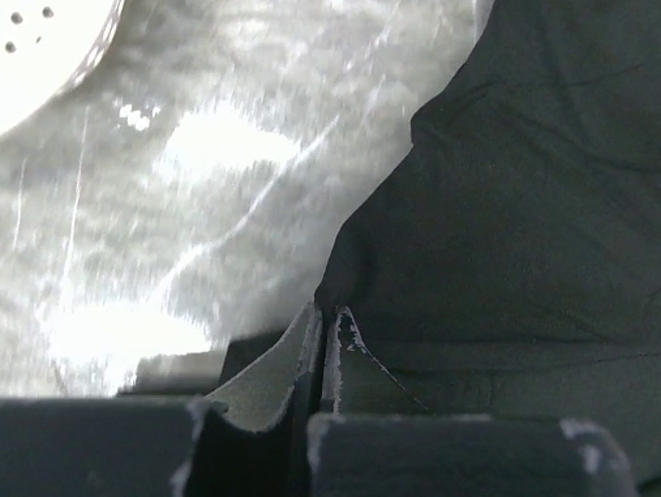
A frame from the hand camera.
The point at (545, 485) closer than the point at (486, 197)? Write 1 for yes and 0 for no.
1
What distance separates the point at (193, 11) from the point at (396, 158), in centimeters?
~11.1 centimetres
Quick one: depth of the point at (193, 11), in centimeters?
~22.4 centimetres
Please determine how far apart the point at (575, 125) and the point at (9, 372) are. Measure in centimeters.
~29.2 centimetres
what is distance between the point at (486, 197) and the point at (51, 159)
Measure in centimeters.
~20.0 centimetres
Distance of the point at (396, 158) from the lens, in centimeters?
~24.4 centimetres
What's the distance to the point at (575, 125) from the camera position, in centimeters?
~24.9 centimetres
